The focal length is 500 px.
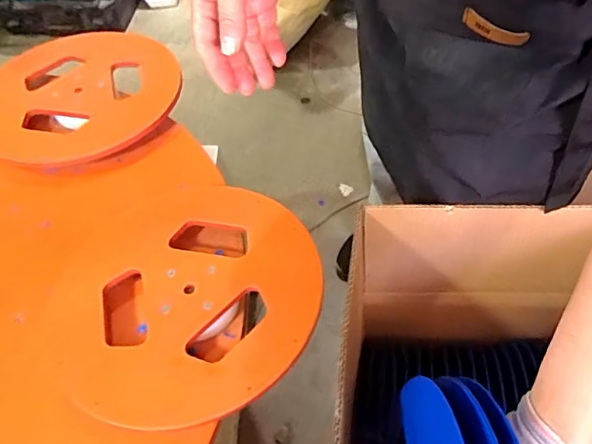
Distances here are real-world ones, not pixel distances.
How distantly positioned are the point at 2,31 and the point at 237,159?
0.912 meters

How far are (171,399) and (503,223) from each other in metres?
0.416

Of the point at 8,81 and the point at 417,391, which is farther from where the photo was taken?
the point at 8,81

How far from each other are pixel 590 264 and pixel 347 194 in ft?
3.096

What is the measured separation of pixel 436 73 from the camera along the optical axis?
51.8 centimetres

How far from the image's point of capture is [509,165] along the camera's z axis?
20.40 inches

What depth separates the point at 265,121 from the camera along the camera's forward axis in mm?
1414

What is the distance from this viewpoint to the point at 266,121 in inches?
55.76

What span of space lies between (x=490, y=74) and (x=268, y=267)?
0.305 m

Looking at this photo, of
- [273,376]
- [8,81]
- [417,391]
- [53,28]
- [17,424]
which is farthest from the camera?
[53,28]

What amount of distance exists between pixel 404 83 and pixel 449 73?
68 mm

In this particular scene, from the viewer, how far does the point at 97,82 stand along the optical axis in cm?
77.7

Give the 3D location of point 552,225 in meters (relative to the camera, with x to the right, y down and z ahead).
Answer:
(0.319, 0.005, 0.578)

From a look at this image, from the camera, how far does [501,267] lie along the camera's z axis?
647 millimetres

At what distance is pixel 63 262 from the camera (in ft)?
2.054

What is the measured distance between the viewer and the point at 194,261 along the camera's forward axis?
584 mm

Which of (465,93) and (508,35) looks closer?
(508,35)

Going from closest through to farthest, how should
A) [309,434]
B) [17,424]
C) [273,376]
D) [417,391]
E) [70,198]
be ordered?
[417,391]
[273,376]
[17,424]
[70,198]
[309,434]

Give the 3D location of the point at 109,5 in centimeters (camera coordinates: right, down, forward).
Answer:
(-53.8, -65.4, 162.6)

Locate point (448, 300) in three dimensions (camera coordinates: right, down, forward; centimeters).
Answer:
(22.8, 11.6, 71.7)

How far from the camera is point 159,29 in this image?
5.586ft

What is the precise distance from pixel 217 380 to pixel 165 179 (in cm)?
28.6

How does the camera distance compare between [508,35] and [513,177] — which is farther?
[513,177]
